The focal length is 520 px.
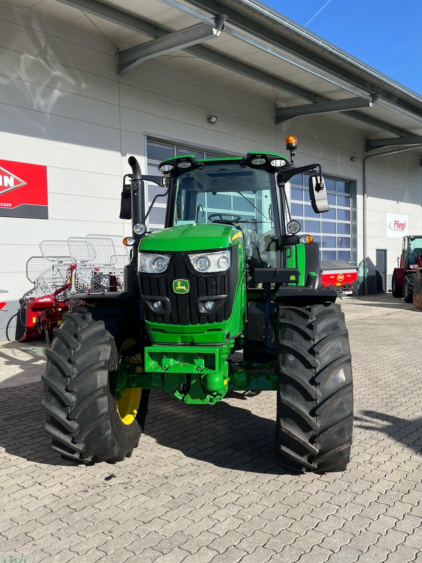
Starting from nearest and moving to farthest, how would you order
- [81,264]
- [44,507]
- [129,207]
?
[44,507] → [129,207] → [81,264]

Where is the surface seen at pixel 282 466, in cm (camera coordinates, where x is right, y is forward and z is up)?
(50, 370, -130)

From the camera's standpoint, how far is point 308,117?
55.7 ft

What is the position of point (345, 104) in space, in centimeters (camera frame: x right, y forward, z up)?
(374, 1459, 490)

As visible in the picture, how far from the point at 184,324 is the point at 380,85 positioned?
13176mm

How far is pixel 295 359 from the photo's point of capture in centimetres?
351

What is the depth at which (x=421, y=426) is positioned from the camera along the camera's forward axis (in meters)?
4.75

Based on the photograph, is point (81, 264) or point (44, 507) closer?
point (44, 507)

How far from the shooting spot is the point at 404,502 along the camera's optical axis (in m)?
3.29

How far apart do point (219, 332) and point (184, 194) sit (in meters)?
1.68

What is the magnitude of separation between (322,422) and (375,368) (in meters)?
4.16

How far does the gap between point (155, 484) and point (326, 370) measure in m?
1.38

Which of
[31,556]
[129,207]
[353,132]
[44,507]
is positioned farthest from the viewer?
[353,132]

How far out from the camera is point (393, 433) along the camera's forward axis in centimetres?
457

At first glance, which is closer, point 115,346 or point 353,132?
point 115,346

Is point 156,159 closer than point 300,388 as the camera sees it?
No

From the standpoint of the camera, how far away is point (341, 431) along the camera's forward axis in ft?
11.2

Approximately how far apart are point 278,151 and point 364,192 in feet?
19.2

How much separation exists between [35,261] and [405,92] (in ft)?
37.8

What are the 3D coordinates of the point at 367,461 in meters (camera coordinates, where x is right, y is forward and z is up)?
(1.18, 3.94, -1.35)

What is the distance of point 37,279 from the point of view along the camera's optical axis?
31.7 feet

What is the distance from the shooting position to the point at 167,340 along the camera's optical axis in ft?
11.7

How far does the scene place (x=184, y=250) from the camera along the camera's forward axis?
137 inches
